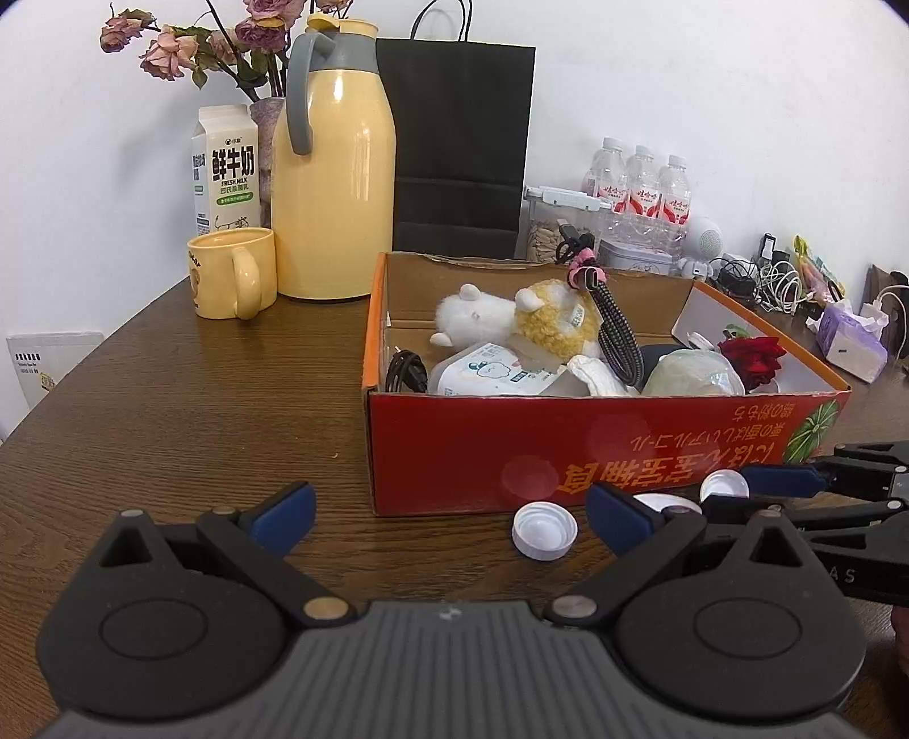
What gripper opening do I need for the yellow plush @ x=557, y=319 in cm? 5.2
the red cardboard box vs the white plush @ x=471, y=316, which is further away white plush
